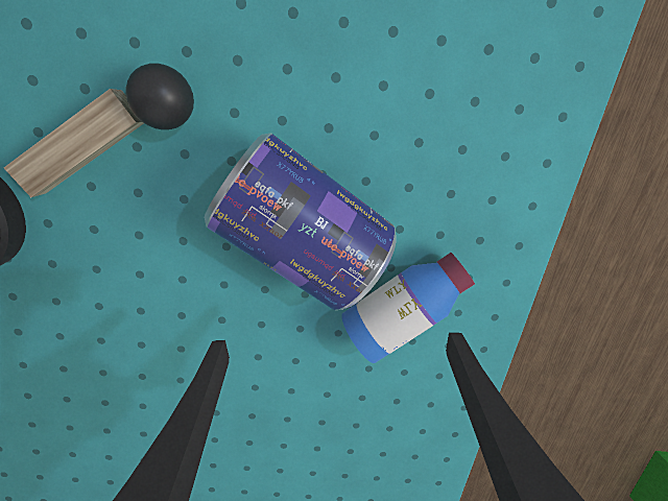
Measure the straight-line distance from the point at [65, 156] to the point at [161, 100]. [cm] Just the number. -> 8.9
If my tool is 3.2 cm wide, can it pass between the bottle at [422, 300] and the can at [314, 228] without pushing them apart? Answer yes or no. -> No
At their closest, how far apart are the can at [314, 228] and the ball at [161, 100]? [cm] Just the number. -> 4.6
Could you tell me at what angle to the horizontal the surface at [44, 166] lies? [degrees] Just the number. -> 0
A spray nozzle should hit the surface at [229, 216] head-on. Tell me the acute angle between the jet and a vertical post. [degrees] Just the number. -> 20
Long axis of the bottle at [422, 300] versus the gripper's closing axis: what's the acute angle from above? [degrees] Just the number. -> 36
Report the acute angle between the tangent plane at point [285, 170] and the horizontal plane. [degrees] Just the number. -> 48
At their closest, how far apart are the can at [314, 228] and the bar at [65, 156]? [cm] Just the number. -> 7.3
